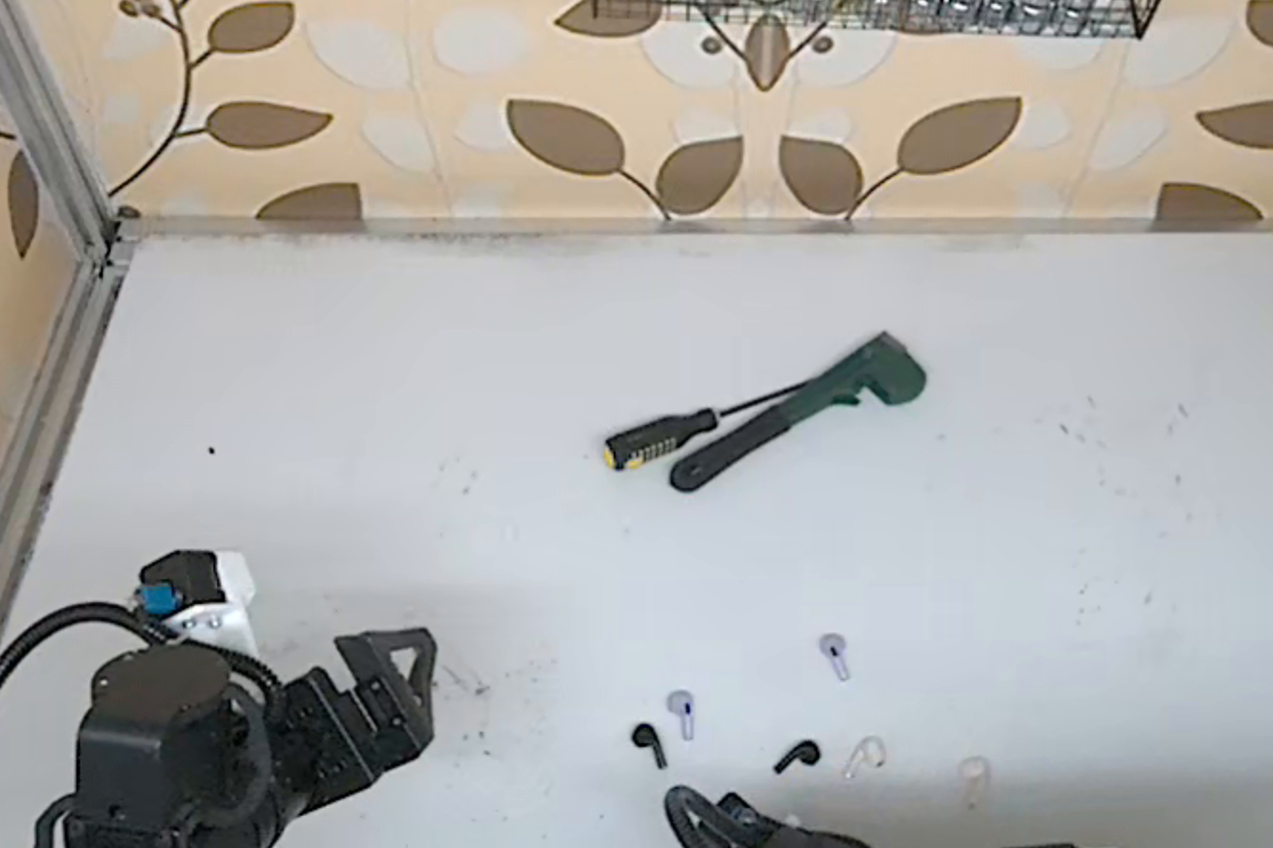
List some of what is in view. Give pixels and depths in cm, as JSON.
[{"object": "green pipe wrench", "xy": [885, 370], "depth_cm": 110.9}, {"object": "black yellow screwdriver", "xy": [624, 452], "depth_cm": 105.1}]
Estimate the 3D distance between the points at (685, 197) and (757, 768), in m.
0.527
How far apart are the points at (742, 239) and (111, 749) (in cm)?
78.8
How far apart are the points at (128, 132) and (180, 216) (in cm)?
9.2
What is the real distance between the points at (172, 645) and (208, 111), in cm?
63.2
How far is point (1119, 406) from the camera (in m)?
1.106
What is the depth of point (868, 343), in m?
1.128
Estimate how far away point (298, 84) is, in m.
1.135
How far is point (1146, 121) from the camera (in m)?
1.175
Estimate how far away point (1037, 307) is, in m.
1.215
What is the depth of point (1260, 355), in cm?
113.2
